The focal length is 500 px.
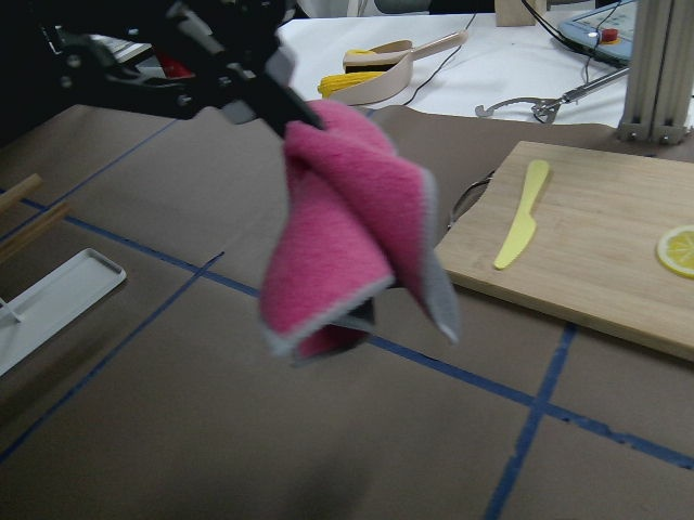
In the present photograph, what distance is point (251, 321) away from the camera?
20.47 inches

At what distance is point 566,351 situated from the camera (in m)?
0.409

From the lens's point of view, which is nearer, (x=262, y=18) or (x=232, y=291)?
(x=262, y=18)

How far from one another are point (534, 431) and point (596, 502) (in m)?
0.059

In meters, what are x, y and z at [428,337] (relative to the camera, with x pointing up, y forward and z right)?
(-0.071, 0.451, 0.072)

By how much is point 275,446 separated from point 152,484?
0.105 meters

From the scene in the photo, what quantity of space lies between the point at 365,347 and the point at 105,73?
12.09 inches

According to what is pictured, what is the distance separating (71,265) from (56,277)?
0.075 feet

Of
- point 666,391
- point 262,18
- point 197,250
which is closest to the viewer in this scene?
point 262,18

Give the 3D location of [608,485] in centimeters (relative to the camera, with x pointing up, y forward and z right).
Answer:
(-14.9, 32.7, 17.0)

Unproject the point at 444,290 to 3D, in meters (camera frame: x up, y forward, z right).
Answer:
(-0.014, 0.221, 0.042)

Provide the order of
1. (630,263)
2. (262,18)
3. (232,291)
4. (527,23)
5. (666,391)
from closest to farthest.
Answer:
(262,18) → (666,391) → (630,263) → (232,291) → (527,23)

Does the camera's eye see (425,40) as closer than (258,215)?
No

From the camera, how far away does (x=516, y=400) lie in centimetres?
38.6

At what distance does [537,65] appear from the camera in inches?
39.51

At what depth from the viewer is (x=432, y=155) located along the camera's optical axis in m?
0.673

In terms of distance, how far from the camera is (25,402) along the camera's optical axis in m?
0.508

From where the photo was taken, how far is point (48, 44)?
0.756 ft

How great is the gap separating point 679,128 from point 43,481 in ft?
2.367

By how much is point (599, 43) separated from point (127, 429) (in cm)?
101.9

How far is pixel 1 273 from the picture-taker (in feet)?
2.318

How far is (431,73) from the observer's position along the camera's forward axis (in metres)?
1.090

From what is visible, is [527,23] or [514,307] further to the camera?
[527,23]
